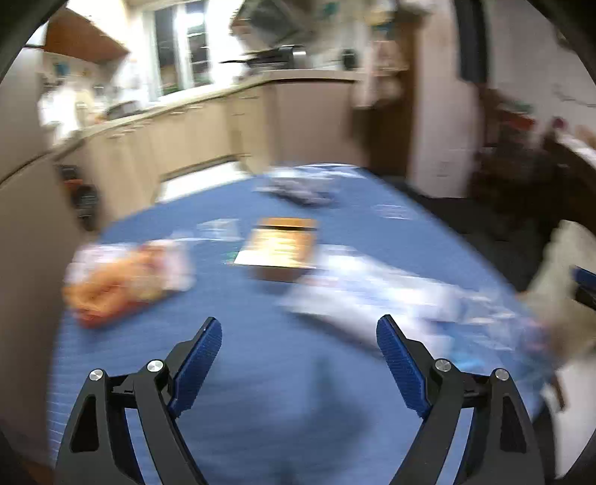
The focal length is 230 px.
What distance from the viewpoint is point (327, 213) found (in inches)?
13.31

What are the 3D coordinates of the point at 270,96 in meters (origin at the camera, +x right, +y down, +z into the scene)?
(-0.116, -0.627, 0.844)

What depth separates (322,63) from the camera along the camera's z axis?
1.226m

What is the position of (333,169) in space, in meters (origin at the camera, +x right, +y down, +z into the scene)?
(0.078, -0.161, 0.486)

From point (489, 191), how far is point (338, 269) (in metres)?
2.041

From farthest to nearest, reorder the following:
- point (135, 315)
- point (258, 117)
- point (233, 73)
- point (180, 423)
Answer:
1. point (233, 73)
2. point (258, 117)
3. point (135, 315)
4. point (180, 423)

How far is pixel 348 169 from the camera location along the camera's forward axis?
48.1cm

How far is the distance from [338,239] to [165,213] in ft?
1.044

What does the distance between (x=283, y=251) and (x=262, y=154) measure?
3.590ft

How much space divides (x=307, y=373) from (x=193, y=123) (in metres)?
2.466

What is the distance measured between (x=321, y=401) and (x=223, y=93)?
8.144 ft

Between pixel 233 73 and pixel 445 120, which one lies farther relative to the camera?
pixel 233 73

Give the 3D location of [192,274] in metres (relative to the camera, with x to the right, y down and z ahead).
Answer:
(-0.124, 0.036, 0.250)

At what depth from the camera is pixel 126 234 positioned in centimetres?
33.7

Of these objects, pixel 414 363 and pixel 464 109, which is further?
pixel 464 109

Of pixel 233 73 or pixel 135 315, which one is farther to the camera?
pixel 233 73

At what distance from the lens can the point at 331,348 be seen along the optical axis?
17.3 centimetres

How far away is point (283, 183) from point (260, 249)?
164 millimetres

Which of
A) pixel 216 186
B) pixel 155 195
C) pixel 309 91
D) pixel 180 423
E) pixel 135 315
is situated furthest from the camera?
pixel 155 195

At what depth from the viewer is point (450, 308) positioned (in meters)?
0.189

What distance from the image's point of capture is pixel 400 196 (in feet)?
1.236

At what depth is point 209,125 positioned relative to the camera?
203.2 centimetres

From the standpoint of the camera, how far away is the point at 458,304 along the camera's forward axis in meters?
0.192
